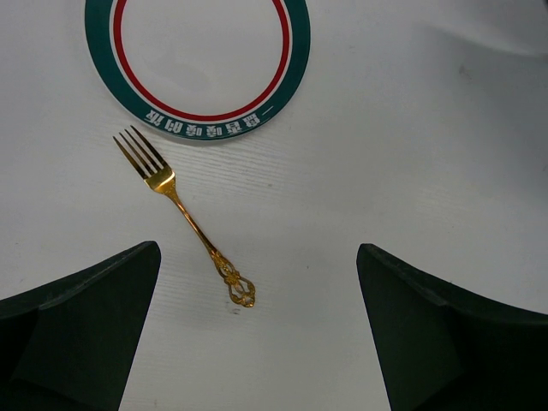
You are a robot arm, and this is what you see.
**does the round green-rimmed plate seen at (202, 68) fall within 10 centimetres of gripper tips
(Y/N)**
N.

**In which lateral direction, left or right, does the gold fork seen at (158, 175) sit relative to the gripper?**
left

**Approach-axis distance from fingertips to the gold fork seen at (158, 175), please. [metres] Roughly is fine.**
0.14

